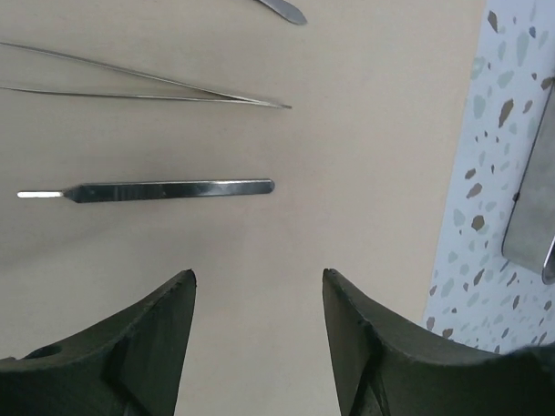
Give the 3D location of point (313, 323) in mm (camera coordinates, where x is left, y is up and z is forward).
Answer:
(-27, -87, 265)

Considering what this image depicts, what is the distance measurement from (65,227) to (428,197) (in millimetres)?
250

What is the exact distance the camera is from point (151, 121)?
0.169 metres

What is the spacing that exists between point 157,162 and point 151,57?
0.157 ft

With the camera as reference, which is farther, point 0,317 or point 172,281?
point 0,317

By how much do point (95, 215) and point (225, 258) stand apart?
2.97 inches

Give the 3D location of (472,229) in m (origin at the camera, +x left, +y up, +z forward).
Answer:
(-0.186, -0.021, 0.336)

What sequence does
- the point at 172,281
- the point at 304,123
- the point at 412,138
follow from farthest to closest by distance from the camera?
the point at 412,138, the point at 304,123, the point at 172,281

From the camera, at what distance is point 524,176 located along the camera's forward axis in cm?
34.9

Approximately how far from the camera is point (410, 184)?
0.267 m

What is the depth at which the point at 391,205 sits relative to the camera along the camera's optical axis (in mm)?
265

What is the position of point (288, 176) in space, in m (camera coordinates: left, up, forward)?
(-0.007, 0.019, 0.214)

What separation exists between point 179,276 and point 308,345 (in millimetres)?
172

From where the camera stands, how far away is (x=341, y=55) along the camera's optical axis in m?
0.206

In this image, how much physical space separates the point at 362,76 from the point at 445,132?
0.304 ft

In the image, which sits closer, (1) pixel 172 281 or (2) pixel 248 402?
(1) pixel 172 281

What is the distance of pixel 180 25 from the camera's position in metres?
0.162

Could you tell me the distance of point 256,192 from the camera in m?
0.207

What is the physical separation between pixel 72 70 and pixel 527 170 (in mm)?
386

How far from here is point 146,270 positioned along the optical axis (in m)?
0.190

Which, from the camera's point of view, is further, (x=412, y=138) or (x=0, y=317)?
(x=412, y=138)

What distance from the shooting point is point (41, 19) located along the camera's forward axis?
0.455 ft

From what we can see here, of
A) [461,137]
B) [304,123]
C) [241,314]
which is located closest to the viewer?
[304,123]
